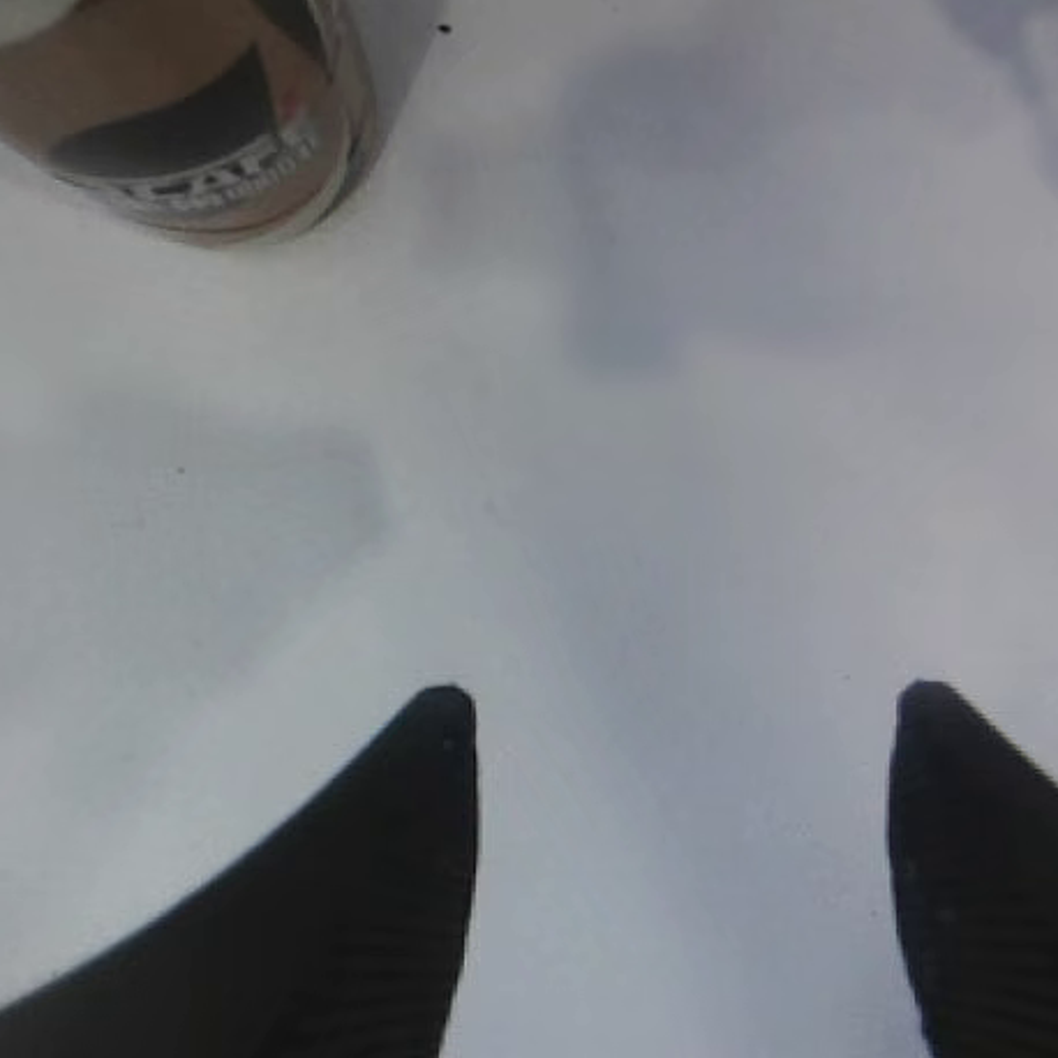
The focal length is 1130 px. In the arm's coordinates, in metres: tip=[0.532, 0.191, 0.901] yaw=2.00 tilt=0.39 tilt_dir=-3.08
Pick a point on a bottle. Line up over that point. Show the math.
Bottle: pixel (190, 86)
Spot straight below the gripper: (594, 611)
Gap right in the image ≈ -0.060 m
Gap up in the image ≈ 0.079 m
Image right, in the arm's axes = (cos(yaw), sin(yaw)) = (cos(2.00), sin(2.00)) = (-0.416, 0.909)
Image up, in the arm's axes = (-sin(yaw), cos(yaw)) = (-0.909, -0.416)
Move = gap right · image right + gap up · image up = -0.060 · (-0.416, 0.909) + 0.079 · (-0.909, -0.416) = (-0.047, -0.087) m
Target = tip + move = (0.532, 0.191) + (-0.047, -0.087) = (0.485, 0.104) m
Length of the move = √((-0.047)² + (-0.087)²) = 0.099 m
Lined up already (within 0.02 m)? 0.099 ≥ 0.02, so no
